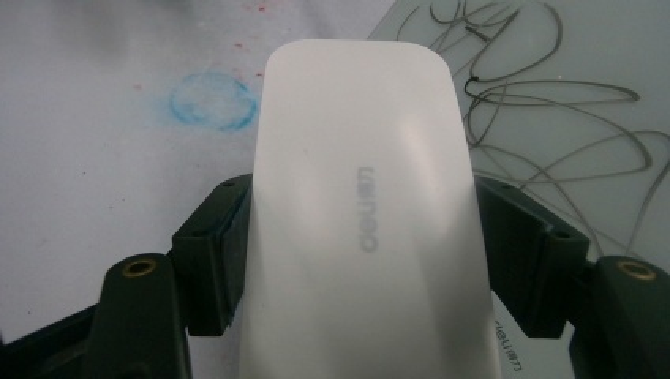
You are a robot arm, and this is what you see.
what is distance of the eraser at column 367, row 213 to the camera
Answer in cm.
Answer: 8.9cm
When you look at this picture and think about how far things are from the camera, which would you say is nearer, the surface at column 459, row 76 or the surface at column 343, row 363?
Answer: The surface at column 343, row 363
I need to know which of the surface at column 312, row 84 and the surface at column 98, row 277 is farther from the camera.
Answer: The surface at column 98, row 277
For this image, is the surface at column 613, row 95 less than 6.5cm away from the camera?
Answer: No
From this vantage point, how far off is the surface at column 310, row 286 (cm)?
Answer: 8.5cm
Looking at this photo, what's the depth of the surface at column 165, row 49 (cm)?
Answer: 21.2cm
